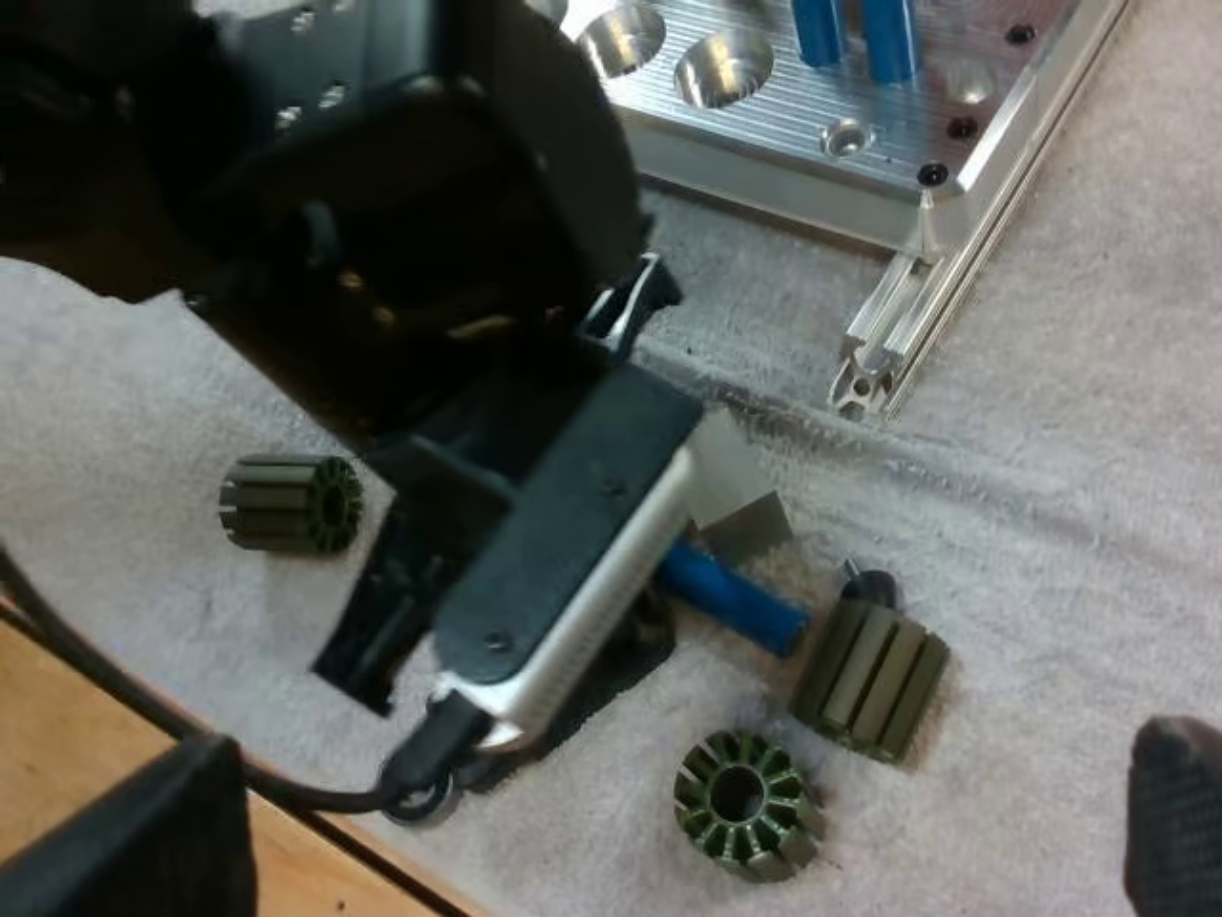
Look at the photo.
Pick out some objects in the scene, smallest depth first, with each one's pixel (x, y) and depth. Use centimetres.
green slotted motor stator: [741, 799]; 35.6 cm
green slotted motor stator: [873, 673]; 36.6 cm
green slotted motor stator: [275, 503]; 46.2 cm
silver metal plate: [718, 98]; 46.6 cm

